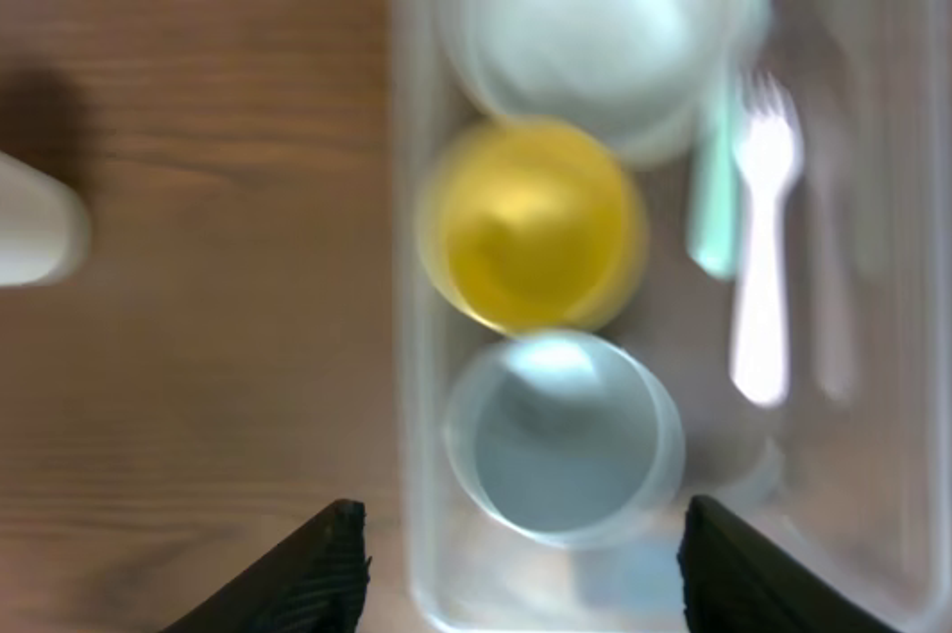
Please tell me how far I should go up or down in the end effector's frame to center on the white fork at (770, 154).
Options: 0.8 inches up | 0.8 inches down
0.8 inches up
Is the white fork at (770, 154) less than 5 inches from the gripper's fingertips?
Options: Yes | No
No
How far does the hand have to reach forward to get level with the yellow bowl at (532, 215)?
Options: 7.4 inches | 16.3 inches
7.4 inches
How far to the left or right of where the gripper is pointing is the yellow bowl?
0.4 inches to the right
